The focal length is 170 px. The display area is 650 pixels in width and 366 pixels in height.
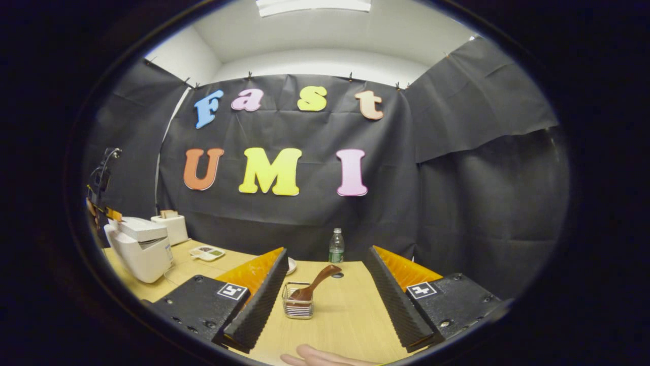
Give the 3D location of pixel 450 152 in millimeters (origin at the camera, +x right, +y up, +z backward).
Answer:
(652, 199, -643)

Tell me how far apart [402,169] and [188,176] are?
52.49 inches

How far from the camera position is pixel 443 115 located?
67.0 centimetres

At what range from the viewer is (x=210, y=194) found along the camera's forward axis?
77.4 centimetres

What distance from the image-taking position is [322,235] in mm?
827

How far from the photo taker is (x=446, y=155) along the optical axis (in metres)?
0.67

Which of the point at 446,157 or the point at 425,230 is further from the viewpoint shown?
the point at 425,230

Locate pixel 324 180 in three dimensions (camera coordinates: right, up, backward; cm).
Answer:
(-1.1, 3.7, -87.6)

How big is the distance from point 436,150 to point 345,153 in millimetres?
542

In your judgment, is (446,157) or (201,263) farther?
(446,157)

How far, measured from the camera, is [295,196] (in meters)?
0.85

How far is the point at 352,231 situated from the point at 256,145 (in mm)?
788

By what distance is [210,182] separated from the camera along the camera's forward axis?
78.4 centimetres

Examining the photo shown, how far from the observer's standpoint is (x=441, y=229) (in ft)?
2.16

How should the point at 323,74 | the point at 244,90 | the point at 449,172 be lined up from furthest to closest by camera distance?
the point at 323,74 → the point at 244,90 → the point at 449,172

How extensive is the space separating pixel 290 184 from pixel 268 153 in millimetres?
250

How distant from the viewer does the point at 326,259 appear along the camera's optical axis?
80.8 centimetres

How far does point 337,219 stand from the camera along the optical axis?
84.5 cm

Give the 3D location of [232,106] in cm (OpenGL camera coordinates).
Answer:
(-65.2, 62.8, -84.9)

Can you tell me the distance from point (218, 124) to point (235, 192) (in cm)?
53.8

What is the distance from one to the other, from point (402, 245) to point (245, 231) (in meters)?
0.92

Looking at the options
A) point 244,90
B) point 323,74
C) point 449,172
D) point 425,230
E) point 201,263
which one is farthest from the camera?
point 323,74

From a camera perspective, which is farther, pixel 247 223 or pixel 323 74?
pixel 323 74
